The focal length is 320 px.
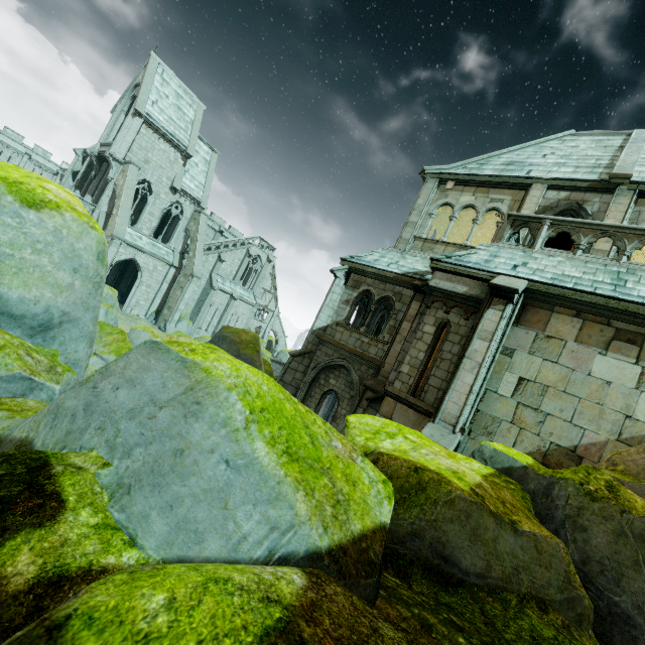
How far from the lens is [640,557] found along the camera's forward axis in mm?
3545

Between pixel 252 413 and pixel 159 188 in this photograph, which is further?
pixel 159 188

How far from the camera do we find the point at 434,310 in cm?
999

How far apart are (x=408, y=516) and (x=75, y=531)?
7.54 feet

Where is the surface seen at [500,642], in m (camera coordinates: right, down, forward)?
(1.09, 1.96, 1.97)

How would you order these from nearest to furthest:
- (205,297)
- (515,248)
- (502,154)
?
(515,248) → (502,154) → (205,297)

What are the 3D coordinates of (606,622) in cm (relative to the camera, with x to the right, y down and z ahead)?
(301, 318, 342)

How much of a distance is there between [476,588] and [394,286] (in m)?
11.5

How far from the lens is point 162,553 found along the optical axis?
5.17 feet

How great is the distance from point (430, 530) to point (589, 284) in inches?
329

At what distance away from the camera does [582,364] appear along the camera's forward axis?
25.4ft

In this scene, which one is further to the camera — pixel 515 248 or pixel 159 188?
pixel 159 188

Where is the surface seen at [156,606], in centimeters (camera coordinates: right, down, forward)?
(-41, 71, 81)

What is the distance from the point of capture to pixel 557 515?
158 inches

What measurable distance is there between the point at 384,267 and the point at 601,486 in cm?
1040

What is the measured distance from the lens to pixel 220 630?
2.61ft

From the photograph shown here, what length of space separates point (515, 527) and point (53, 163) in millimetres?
69279

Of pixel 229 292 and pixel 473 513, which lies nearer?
pixel 473 513

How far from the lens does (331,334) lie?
14.2 metres

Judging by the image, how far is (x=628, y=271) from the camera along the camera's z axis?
8297 mm

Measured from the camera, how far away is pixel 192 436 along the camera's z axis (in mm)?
1820

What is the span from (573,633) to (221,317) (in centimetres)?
3805

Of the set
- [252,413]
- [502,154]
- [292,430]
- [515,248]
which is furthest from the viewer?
[502,154]
